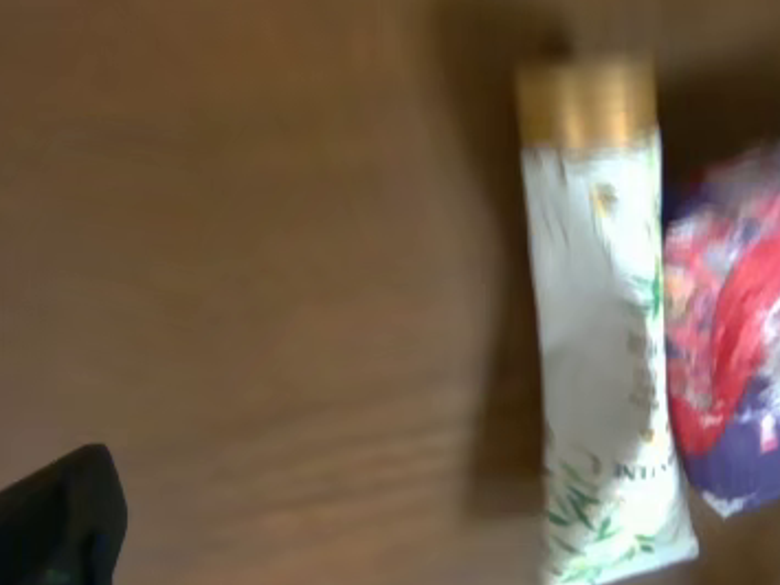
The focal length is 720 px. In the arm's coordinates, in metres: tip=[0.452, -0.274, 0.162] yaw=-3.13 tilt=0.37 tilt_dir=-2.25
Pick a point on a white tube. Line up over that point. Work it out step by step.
White tube: at (618, 511)
Spot straight below the gripper: (367, 240)
Error right in the picture ≈ 0.086 m
Error up in the picture ≈ -0.097 m
Picture right, in the arm's axes = (cos(yaw), sin(yaw)) = (cos(-3.13), sin(-3.13)) = (-1.000, -0.012)
Picture up, in the arm's axes = (-sin(yaw), cos(yaw)) = (0.012, -1.000)
Move = error right × picture right + error up × picture up = 0.086 × (-1.000, -0.012) + (-0.097) × (0.012, -1.000) = (-0.087, 0.096) m
Target = tip + move = (0.452, -0.274) + (-0.087, 0.096) = (0.365, -0.178) m
Distance to move = √((-0.087)² + 0.096²) = 0.130 m
Lined up before moving (within 0.02 m)? 0.130 ≥ 0.02, so no
